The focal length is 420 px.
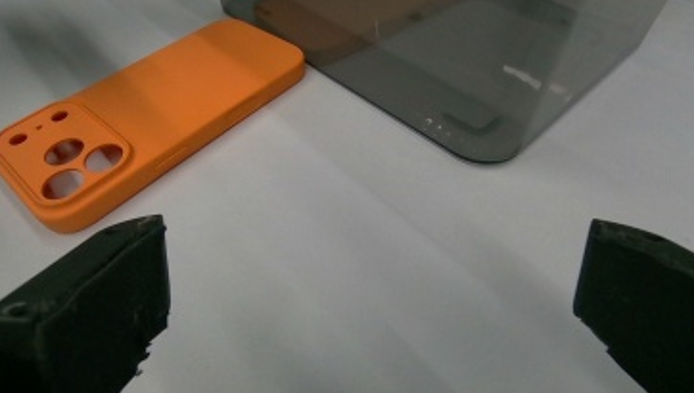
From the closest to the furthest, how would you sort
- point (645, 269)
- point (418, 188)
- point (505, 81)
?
point (645, 269) < point (505, 81) < point (418, 188)

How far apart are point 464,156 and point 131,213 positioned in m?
0.148

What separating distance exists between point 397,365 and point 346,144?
0.103 m

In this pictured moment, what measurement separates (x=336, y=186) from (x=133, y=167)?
8.8 centimetres

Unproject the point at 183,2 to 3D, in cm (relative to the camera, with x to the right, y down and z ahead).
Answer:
(-11.8, -13.9, 29.3)

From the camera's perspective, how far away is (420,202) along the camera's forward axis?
17.6 centimetres

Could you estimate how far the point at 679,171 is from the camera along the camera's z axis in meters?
0.187

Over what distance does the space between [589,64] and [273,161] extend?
0.149 metres

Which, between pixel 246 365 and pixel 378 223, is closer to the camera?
pixel 246 365

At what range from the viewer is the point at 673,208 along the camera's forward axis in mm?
174

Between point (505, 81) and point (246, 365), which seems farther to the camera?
point (505, 81)

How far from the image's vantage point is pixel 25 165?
17.3cm

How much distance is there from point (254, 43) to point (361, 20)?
0.075 m

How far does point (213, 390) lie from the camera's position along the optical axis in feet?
0.425

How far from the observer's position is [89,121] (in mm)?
190

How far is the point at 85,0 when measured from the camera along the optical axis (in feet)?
0.983

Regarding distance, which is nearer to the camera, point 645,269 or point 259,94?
point 645,269

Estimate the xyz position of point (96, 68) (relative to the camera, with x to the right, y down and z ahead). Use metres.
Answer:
(-0.151, -0.078, 0.245)

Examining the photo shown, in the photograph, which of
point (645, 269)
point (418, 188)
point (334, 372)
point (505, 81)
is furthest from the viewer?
point (418, 188)

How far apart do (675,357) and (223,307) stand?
0.125 metres

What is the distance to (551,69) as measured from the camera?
0.514 feet

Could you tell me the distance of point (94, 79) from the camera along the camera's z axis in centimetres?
23.7

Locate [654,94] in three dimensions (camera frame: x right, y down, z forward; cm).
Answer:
(15.8, -5.2, 22.0)
